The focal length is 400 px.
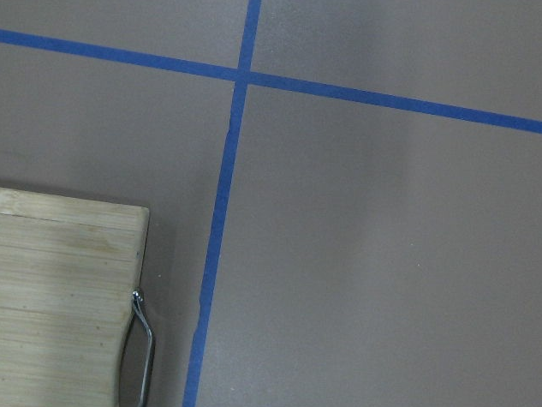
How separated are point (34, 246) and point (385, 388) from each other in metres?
0.294

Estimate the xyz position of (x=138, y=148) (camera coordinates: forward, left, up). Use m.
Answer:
(0.317, 0.106, 0.044)

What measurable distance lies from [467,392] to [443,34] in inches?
11.82

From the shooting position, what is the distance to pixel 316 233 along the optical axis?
323mm

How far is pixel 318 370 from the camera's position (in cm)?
31.9

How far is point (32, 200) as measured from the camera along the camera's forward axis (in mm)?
295

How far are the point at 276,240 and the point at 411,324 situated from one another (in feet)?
0.428

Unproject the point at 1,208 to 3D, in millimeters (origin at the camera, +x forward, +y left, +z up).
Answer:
(293, 200, -4)

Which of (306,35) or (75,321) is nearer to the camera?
(75,321)

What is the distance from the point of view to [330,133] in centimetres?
32.7

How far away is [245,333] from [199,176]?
0.432ft

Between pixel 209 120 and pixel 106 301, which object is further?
pixel 209 120

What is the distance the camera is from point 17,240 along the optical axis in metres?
0.292

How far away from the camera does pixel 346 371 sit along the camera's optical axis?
0.320m

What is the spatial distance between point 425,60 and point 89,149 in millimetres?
287

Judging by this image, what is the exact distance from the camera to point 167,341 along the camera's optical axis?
12.30 inches

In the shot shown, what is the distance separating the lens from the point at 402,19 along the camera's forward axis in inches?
13.19

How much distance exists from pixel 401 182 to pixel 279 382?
190 millimetres

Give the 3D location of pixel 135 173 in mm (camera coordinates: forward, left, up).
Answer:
(316, 108, 24)

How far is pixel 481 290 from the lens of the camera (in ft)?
1.081
